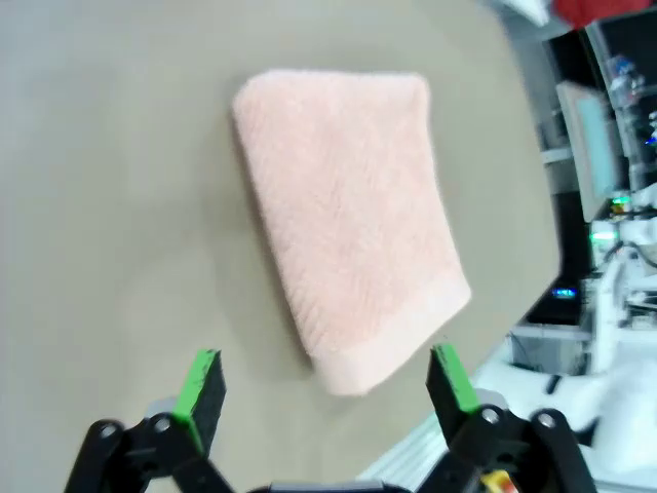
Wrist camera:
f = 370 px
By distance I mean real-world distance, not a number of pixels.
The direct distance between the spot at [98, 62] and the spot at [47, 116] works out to 2.3 inches.
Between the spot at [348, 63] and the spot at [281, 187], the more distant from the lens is the spot at [348, 63].
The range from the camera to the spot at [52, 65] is 7.8 inches.
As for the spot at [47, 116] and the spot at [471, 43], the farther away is the spot at [471, 43].
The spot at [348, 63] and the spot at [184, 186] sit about 9.0 inches from each other.
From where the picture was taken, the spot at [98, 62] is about 8.7 inches away.
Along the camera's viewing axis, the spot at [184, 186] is 10.4 inches out.
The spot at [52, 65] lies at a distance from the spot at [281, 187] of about 8.1 inches.
